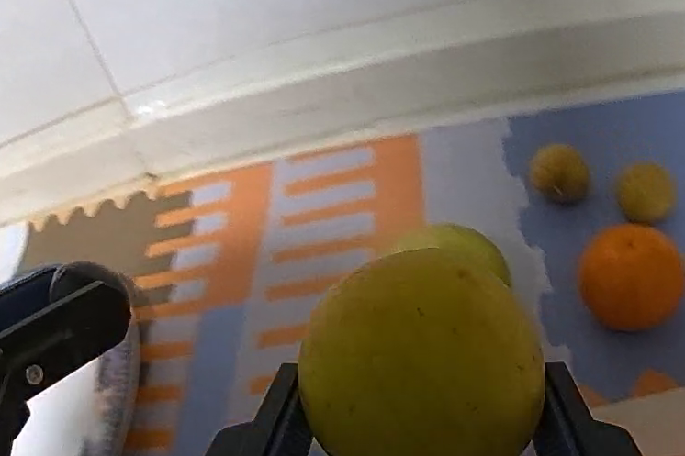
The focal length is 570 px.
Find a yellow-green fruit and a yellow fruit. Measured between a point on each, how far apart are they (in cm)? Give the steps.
Yellow-green fruit: pixel (421, 356), depth ≈ 9.2 cm
Yellow fruit: pixel (558, 170), depth ≈ 24.5 cm
Difference in the image plane ≈ 7.6 cm
Depth difference = 24.5 - 9.2 = 15.3 cm
Straight-line distance = √(difference in the image plane² + depth difference²) = √(7.6² + 15.3²) = 17.1 cm
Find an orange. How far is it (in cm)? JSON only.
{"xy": [630, 278], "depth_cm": 18.5}
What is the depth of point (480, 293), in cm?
10.1
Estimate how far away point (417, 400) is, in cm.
9.1
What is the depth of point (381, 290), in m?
0.100
